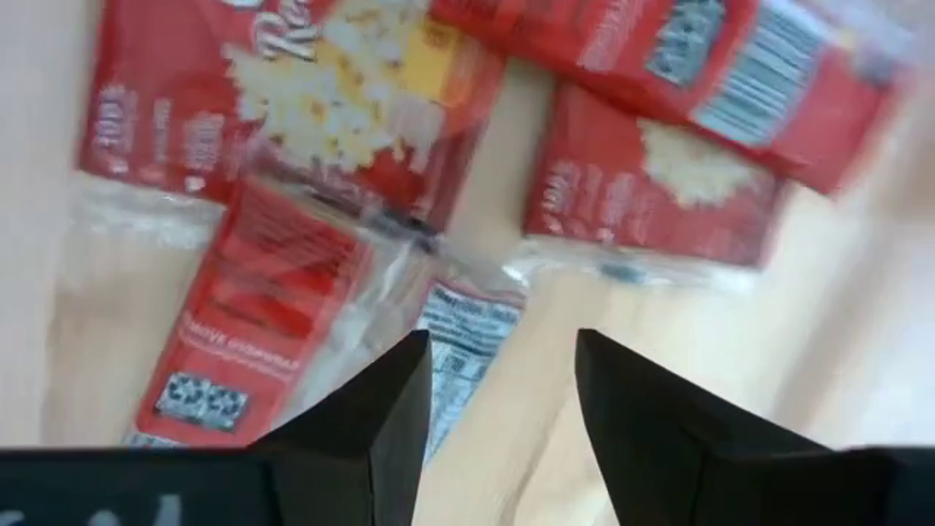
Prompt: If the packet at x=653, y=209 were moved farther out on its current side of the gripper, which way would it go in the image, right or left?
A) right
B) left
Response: A)

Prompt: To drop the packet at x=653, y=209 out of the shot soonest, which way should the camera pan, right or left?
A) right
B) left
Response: B)

